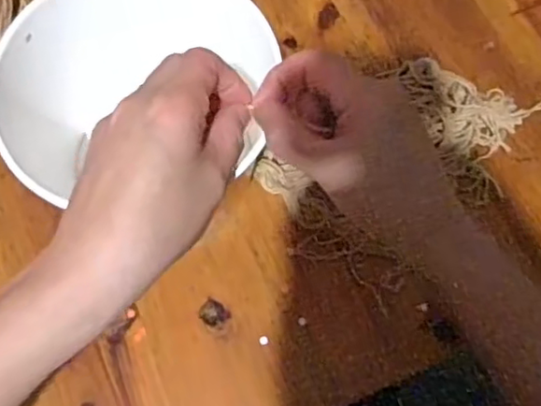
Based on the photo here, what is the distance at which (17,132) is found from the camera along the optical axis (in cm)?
37.8

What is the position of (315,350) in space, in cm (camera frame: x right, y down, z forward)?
(3.0, 9.6, 43.3)

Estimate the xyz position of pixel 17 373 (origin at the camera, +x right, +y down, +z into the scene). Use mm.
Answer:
(-105, 69, 267)

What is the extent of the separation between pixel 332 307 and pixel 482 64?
241 millimetres

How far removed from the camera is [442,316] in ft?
1.370

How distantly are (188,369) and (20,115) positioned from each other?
199mm

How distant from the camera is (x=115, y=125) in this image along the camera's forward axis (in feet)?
0.906

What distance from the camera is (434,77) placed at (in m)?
0.464

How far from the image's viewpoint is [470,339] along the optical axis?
407mm

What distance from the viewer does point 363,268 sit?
0.443 metres

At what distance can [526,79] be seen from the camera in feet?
1.656

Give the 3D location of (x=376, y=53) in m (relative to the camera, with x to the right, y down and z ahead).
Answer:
(0.090, -0.127, 0.508)

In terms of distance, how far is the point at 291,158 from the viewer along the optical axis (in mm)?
312

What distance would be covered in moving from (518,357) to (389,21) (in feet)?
0.939

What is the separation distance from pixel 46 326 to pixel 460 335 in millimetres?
262

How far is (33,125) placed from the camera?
38.2 centimetres
